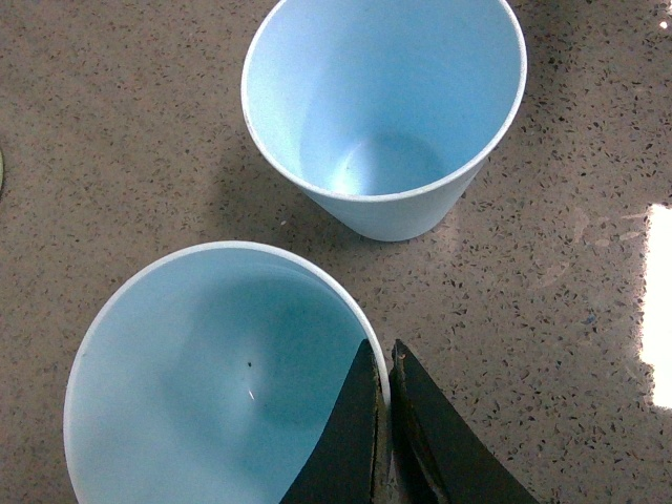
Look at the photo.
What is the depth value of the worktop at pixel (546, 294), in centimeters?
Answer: 17.4 centimeters.
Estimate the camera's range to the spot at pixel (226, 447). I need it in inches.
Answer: 5.5 inches.
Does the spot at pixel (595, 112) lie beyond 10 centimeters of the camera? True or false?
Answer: True.
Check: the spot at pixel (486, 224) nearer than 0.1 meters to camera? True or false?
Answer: False.
